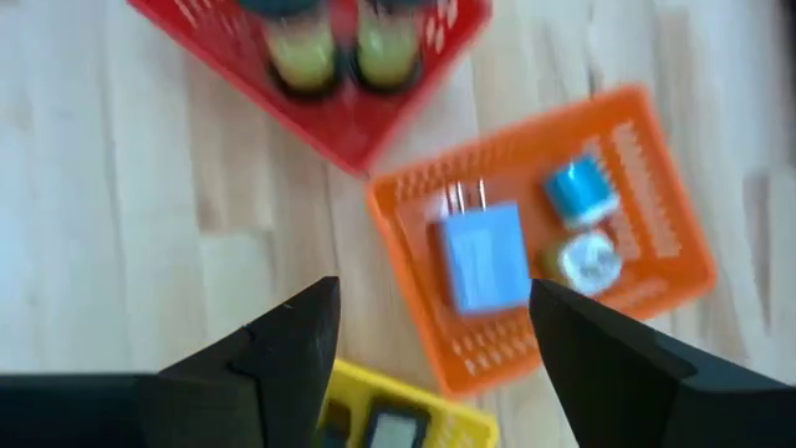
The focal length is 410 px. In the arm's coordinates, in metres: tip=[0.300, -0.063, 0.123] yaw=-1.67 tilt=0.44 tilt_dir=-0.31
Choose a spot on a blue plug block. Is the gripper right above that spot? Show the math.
Blue plug block: at (484, 260)
Spot straight below the gripper: (402, 276)
Offset right in the picture ≈ 0.048 m
Offset up in the picture ≈ 0.007 m
Picture right, in the arm's axes = (cos(yaw), sin(yaw)) = (cos(-1.67), sin(-1.67)) = (-0.099, -0.995)
Picture up, in the arm's axes = (-sin(yaw), cos(yaw)) = (0.995, -0.099)
Move = offset right × picture right + offset up × picture up = 0.048 × (-0.099, -0.995) + 0.007 × (0.995, -0.099) = (0.002, -0.048) m
Goal = tip + move = (0.300, -0.063) + (0.002, -0.048) = (0.302, -0.111) m
Length of the move = √(0.002² + (-0.048)²) = 0.048 m
Lined up (within 0.02 m)? 0.048 ≥ 0.02, so no
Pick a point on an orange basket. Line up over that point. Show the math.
Orange basket: at (622, 138)
Spot straight below the gripper: (402, 276)
Offset right in the picture ≈ 0.122 m
Offset up in the picture ≈ 0.074 m
Picture right, in the arm's axes = (cos(yaw), sin(yaw)) = (cos(-1.67), sin(-1.67)) = (-0.099, -0.995)
Picture up, in the arm's axes = (-sin(yaw), cos(yaw)) = (0.995, -0.099)
Move = offset right × picture right + offset up × picture up = 0.122 × (-0.099, -0.995) + 0.074 × (0.995, -0.099) = (0.062, -0.129) m
Goal = tip + move = (0.300, -0.063) + (0.062, -0.129) = (0.362, -0.192) m
Length of the move = √(0.062² + (-0.129)²) = 0.143 m
Lined up before the move (within 0.02 m)? 0.143 ≥ 0.02, so no
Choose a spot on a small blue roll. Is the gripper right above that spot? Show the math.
Small blue roll: at (575, 187)
Spot straight below the gripper: (402, 276)
Offset right in the picture ≈ 0.100 m
Offset up in the picture ≈ 0.048 m
Picture right, in the arm's axes = (cos(yaw), sin(yaw)) = (cos(-1.67), sin(-1.67)) = (-0.099, -0.995)
Picture up, in the arm's axes = (-sin(yaw), cos(yaw)) = (0.995, -0.099)
Move = offset right × picture right + offset up × picture up = 0.100 × (-0.099, -0.995) + 0.048 × (0.995, -0.099) = (0.038, -0.104) m
Goal = tip + move = (0.300, -0.063) + (0.038, -0.104) = (0.338, -0.167) m
Length of the move = √(0.038² + (-0.104)²) = 0.111 m
Lined up (within 0.02 m)? 0.111 ≥ 0.02, so no
